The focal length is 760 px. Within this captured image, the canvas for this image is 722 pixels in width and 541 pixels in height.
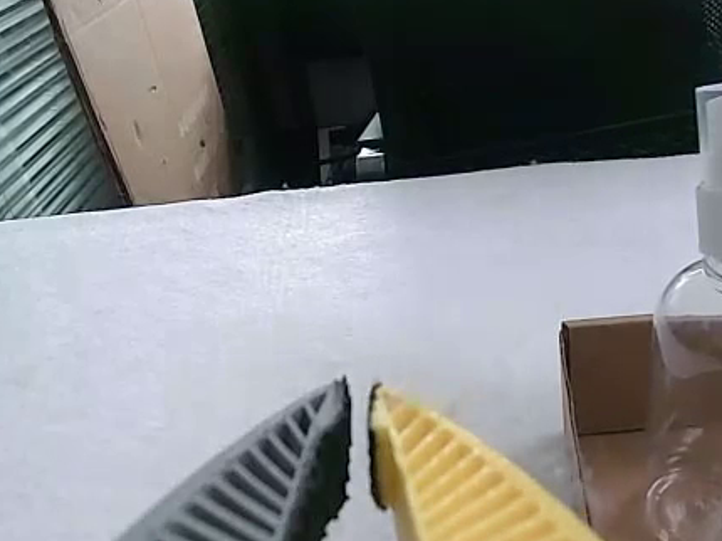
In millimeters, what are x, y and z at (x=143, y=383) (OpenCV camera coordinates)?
(-104, 54, 374)

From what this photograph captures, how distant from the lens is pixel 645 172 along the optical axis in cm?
47.6

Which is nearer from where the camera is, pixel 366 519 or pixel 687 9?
pixel 366 519

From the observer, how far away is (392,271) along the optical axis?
425mm

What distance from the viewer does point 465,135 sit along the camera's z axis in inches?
25.94

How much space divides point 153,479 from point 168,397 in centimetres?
5.0

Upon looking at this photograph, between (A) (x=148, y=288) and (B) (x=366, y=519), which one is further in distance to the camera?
(A) (x=148, y=288)

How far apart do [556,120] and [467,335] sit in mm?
329

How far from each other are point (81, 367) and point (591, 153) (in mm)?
449

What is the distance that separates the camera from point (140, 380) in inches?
14.85

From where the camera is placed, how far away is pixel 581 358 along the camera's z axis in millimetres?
279

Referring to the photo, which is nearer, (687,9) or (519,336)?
(519,336)

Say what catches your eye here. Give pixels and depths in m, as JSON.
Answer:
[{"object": "box", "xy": [606, 382], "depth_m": 0.284}]

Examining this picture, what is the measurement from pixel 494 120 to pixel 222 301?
0.328 metres

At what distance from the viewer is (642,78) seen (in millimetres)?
606

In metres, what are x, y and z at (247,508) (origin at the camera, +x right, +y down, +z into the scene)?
(-0.014, 0.030, 0.099)

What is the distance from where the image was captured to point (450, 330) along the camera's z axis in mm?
377

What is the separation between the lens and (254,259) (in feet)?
1.474
